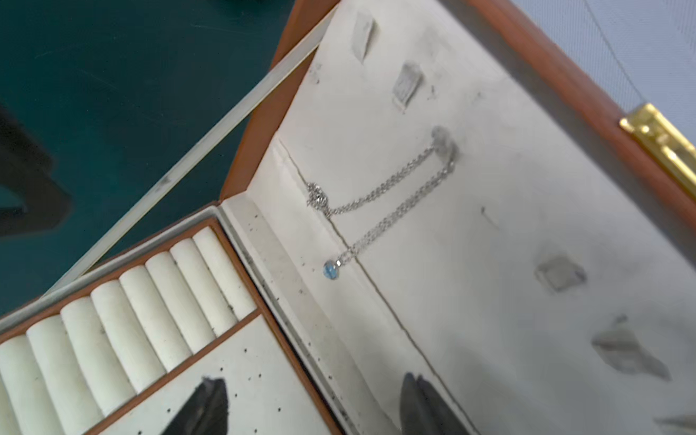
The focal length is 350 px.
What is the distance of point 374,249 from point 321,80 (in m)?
0.083

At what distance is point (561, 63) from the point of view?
0.096 m

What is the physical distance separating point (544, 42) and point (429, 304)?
11.3 cm

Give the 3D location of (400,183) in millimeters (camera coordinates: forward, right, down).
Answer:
(160, 22, -14)

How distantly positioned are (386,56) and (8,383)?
0.733 feet

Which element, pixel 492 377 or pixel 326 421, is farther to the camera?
pixel 326 421

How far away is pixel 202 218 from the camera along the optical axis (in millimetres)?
220

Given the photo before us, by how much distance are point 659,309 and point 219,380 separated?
0.408 feet

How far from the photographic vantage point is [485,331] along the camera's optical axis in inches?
6.33

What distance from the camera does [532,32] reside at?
0.324ft

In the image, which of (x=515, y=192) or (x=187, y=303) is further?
(x=187, y=303)

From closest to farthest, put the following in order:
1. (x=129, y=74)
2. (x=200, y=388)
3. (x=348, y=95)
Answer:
(x=200, y=388), (x=348, y=95), (x=129, y=74)

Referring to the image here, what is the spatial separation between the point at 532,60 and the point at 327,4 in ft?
0.270

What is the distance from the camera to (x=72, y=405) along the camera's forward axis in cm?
16.2

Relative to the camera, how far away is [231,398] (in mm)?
187

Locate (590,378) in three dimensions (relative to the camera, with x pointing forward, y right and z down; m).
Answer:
(0.139, 0.084, 0.053)

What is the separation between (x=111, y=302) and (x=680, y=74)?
0.524 metres

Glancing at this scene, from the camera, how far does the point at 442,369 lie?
0.612ft

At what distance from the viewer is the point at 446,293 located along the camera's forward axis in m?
0.166

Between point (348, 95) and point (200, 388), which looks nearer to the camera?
point (200, 388)

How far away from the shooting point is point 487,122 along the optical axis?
0.415ft

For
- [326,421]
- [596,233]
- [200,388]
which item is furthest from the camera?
[326,421]

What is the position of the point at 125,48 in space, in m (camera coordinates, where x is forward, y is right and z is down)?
(0.312, -0.215, -0.152)
